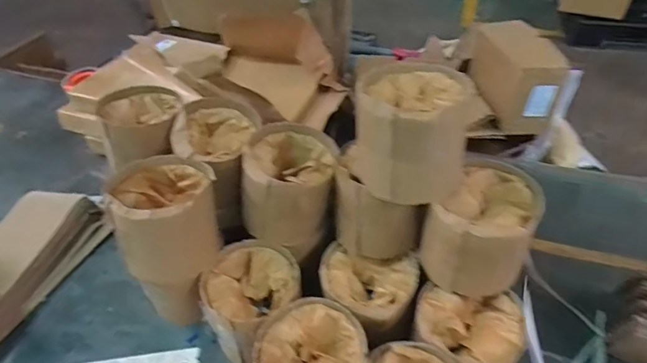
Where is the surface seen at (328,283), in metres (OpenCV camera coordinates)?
(0.006, 0.124, 0.550)

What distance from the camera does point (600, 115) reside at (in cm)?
216.5

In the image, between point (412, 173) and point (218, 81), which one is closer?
point (412, 173)

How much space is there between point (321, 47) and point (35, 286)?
1.971 ft

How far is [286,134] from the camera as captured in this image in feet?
1.964

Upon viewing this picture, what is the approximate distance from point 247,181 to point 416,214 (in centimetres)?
20.6

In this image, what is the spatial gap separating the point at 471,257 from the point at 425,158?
119 mm

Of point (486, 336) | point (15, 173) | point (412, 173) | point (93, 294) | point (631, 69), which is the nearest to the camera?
point (412, 173)

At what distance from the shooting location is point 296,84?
839 millimetres

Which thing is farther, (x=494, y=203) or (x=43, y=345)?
(x=43, y=345)

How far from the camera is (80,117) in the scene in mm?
842

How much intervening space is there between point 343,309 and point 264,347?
0.319 feet

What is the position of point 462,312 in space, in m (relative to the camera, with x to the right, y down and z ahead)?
(0.165, 0.155, 0.537)

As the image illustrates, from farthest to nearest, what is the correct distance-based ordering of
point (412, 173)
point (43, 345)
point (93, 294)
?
point (93, 294) → point (43, 345) → point (412, 173)

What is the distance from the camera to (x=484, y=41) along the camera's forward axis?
0.894 m

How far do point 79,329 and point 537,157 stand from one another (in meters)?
0.936

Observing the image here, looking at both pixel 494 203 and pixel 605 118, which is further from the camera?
pixel 605 118

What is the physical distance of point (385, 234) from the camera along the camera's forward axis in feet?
1.794

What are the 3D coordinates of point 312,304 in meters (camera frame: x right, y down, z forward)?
(-0.013, 0.144, 0.528)

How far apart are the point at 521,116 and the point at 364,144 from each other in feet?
1.648

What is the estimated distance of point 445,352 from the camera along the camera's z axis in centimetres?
48.2

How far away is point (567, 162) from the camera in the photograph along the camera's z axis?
3.177ft

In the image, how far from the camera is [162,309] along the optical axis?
2.012 ft
